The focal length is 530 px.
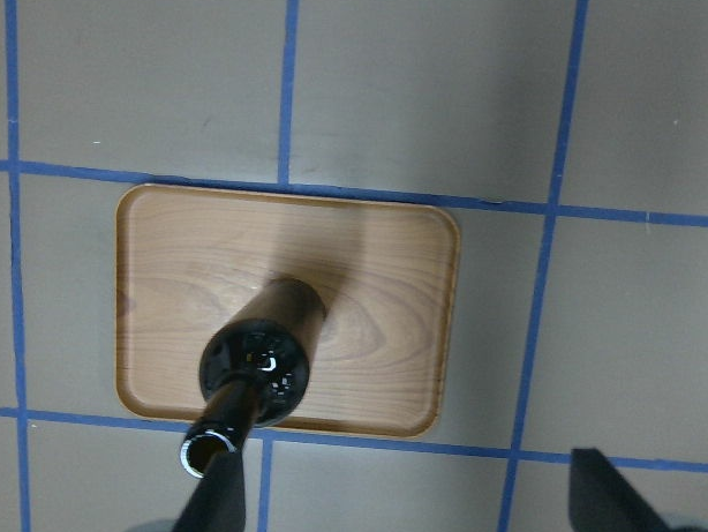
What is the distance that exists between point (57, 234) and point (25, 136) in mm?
90

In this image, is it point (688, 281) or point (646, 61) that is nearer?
point (646, 61)

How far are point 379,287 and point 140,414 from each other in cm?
26.5

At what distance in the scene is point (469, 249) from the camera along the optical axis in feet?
1.601

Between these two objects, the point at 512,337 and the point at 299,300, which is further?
the point at 512,337

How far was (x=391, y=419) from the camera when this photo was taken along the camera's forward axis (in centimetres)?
51.9

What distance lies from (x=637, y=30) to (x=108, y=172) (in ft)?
1.568

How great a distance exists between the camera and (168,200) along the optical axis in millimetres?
486

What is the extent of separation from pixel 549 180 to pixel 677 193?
0.116 meters

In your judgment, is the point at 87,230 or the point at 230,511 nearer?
the point at 230,511

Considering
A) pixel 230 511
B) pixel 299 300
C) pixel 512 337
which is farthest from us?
pixel 512 337

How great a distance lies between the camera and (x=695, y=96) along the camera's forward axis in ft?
1.502

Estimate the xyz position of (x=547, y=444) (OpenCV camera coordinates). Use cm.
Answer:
(19.0, 17.6, 52.0)

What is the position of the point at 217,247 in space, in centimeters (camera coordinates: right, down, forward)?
(-12.6, -1.7, 49.3)

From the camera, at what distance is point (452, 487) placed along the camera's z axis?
53.2 centimetres

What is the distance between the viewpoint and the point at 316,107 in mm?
469

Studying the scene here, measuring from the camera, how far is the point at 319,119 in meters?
0.471

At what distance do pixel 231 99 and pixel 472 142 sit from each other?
0.215m

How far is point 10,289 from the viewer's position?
0.507 m

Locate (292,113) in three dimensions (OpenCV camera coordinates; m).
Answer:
(-0.054, -0.134, 0.471)

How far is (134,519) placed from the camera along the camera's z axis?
1.800 ft

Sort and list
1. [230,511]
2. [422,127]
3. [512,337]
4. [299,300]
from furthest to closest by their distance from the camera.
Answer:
[512,337]
[422,127]
[299,300]
[230,511]

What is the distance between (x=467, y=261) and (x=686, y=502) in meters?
0.336
